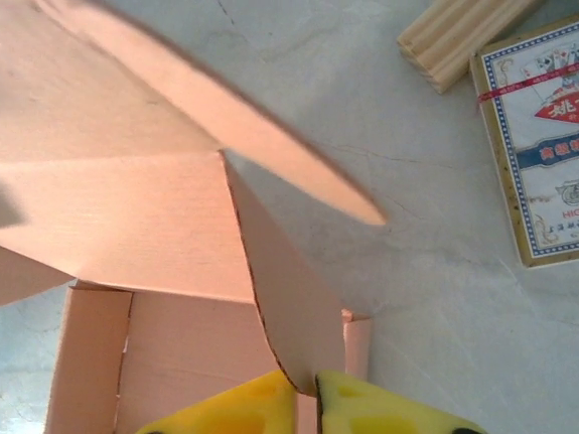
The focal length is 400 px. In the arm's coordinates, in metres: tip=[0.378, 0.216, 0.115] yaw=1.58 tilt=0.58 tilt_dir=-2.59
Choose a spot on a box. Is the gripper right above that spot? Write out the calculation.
Box: at (557, 122)
Where the gripper would land: (374, 320)
Gap right in the picture ≈ 0.073 m
Gap up in the picture ≈ 0.080 m
Picture right, in the arm's axes = (cos(yaw), sin(yaw)) = (cos(1.58), sin(1.58)) = (-0.009, 1.000)
Picture up, in the arm's axes = (-sin(yaw), cos(yaw)) = (-1.000, -0.009)
Move = gap right × picture right + gap up × picture up = 0.073 × (-0.009, 1.000) + 0.080 × (-1.000, -0.009) = (-0.081, 0.072) m
Goal = tip + move = (0.378, 0.216) + (-0.081, 0.072) = (0.297, 0.288) m
Length of the move = √((-0.081)² + 0.072²) = 0.108 m
Lined up (within 0.02 m)? 0.108 ≥ 0.02, so no
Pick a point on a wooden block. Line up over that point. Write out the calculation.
Wooden block: at (440, 43)
Where the gripper would land: (374, 320)
Gap right in the picture ≈ 0.033 m
Gap up in the picture ≈ 0.120 m
Picture right, in the arm's axes = (cos(yaw), sin(yaw)) = (cos(1.58), sin(1.58)) = (-0.009, 1.000)
Picture up, in the arm's axes = (-sin(yaw), cos(yaw)) = (-1.000, -0.009)
Move = gap right × picture right + gap up × picture up = 0.033 × (-0.009, 1.000) + 0.120 × (-1.000, -0.009) = (-0.120, 0.032) m
Goal = tip + move = (0.378, 0.216) + (-0.120, 0.032) = (0.258, 0.248) m
Length of the move = √((-0.120)² + 0.032²) = 0.124 m
Already lined up (within 0.02 m)? 0.124 ≥ 0.02, so no
